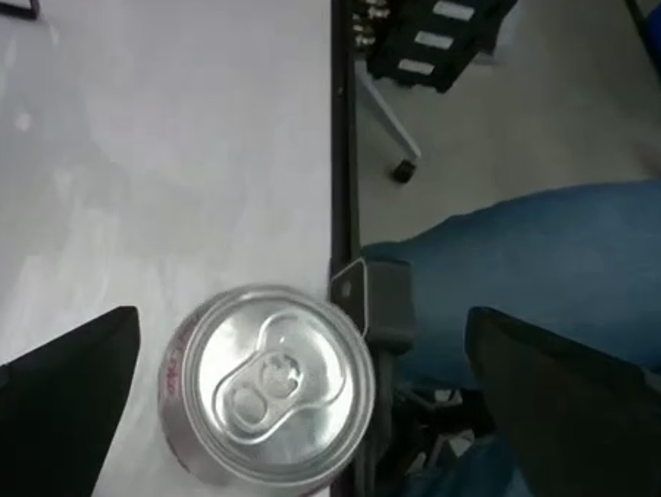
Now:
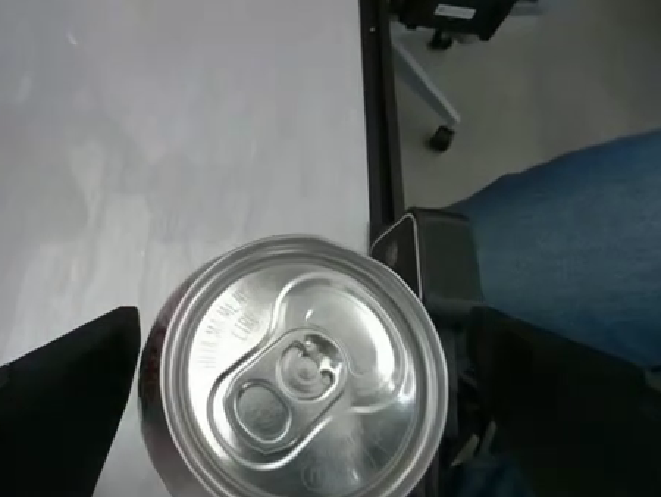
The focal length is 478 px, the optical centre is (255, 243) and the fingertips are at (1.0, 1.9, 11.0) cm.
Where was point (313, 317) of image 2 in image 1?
[285, 342]
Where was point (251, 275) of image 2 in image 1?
[244, 310]
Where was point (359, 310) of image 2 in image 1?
[317, 339]
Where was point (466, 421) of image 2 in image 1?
[412, 435]
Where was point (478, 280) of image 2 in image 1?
[413, 314]
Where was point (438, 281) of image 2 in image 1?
[381, 313]
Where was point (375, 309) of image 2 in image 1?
[329, 339]
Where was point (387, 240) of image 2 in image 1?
[342, 278]
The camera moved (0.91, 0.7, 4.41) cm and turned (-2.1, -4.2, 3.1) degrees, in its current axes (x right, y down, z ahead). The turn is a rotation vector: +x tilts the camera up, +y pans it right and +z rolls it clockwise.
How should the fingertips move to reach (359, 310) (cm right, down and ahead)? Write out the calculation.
Same point in image 1: (317, 339)
Lens distortion: small
Corrected for the turn = (317, 339) rotated by (2.1, 4.2, -3.1) degrees = (357, 318)
Shift in y = 318 - 310 = 8 px, too small to triangulate
Estimated depth ~ 9.0 cm
Right of the camera = (x - centre x) * depth / focal length = (359 - 255) * 9.0 / 478 = 2.0 cm
Down from the camera = (y - centre y) * depth / focal length = (310 - 243) * 9.0 / 478 = 1.3 cm
From the fingertips = (right, down, depth) - fingertips = (2.0, 1.3, 9.0) - (1.0, 1.9, 11.0) = (1.0, -0.6, -2.0) cm
Would closing now pinch that exact spot? maybe
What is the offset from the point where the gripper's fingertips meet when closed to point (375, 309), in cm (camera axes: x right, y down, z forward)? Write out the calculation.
Same point in image 1: (329, 339)
Lens distortion: small
Corrected for the turn = (329, 339) rotated by (2.1, 4.2, -3.1) degrees = (369, 317)
Shift in y = 317 - 309 = 8 px, too small to triangulate
Estimated depth ~ 9.0 cm
Right of the camera = (x - centre x) * depth / focal length = (375 - 255) * 9.0 / 478 = 2.3 cm
Down from the camera = (y - centre y) * depth / focal length = (309 - 243) * 9.0 / 478 = 1.2 cm
From the fingertips = (right, down, depth) - fingertips = (2.3, 1.2, 9.0) - (1.0, 1.9, 11.0) = (1.3, -0.7, -2.0) cm
Would closing now pinch that exact spot? maybe
